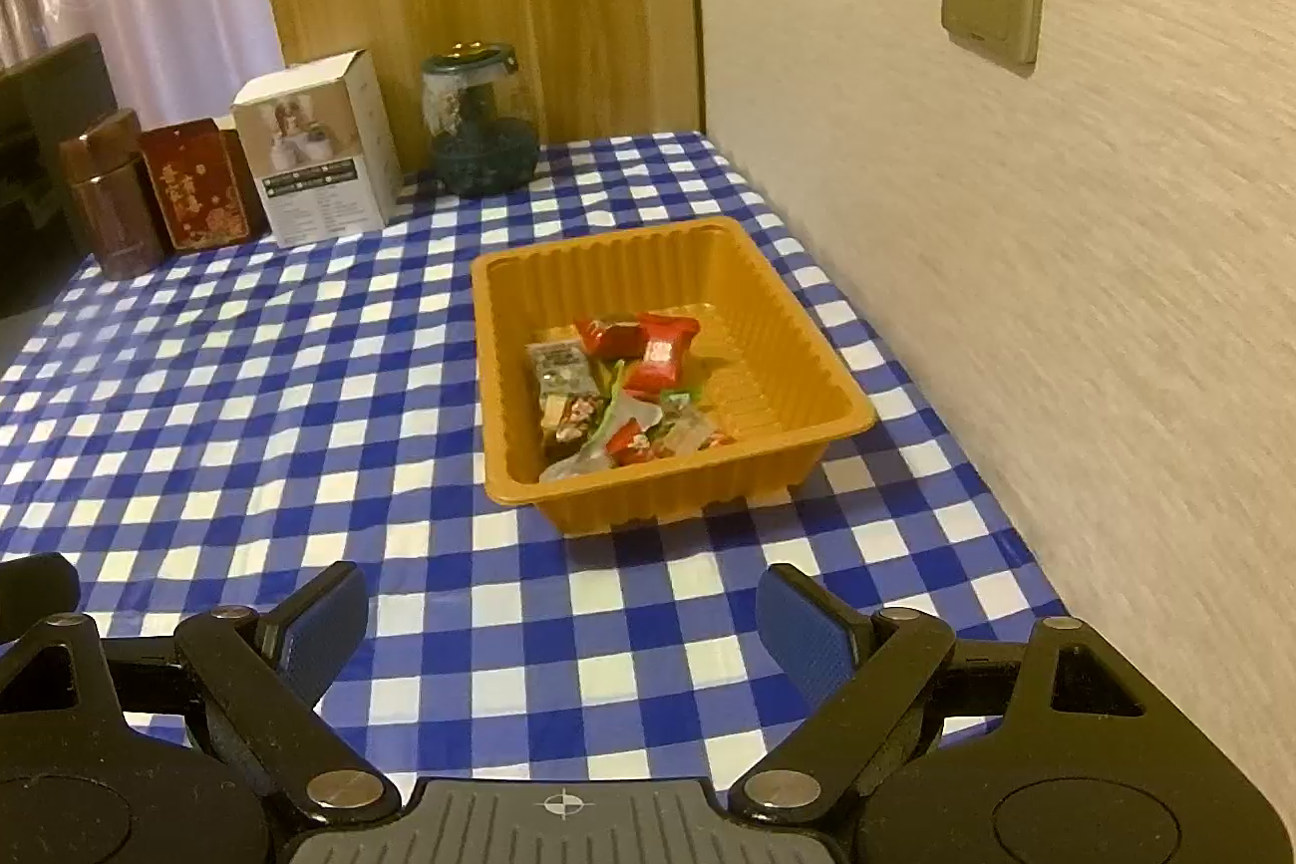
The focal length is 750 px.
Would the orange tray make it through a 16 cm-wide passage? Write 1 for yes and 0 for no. 0
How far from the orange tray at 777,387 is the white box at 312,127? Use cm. 54.6 cm
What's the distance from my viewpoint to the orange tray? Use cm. 49.0 cm
